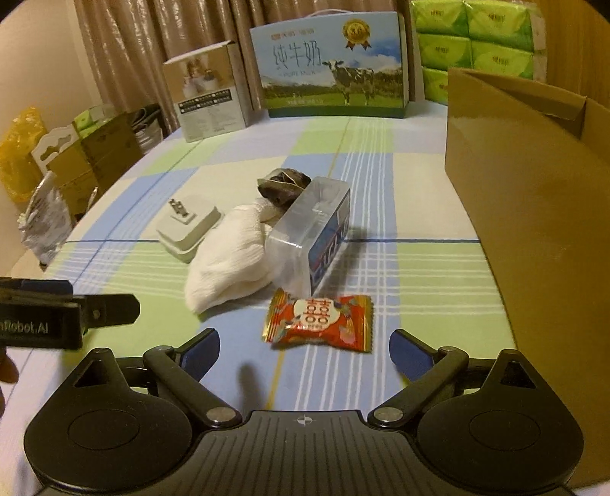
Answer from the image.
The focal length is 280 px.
(1) Where along the depth axis is the spot at (250,153), counting from the camera?
1) 411 mm
2) 224 mm
3) 1386 mm
4) 755 mm
Solution: 1) 411 mm
(2) What depth would a depth sensor at the camera report for the spot at (325,258)?
1) 134 mm
2) 201 mm
Solution: 2) 201 mm
(3) Give me the range from the camera to the spot at (317,141).
1) 404 mm
2) 270 mm
Solution: 1) 404 mm
(4) Estimate how far from the lens the spot at (466,123) is.
1) 202 mm
2) 348 mm
Solution: 1) 202 mm
(5) Is the distance from the camera to the spot at (214,94) greater than the distance to the spot at (213,272)?
1) Yes
2) No
Solution: 1) Yes
(6) How far does the spot at (259,169) lie from the point of view of this shot?
1) 772 mm
2) 367 mm
Solution: 2) 367 mm
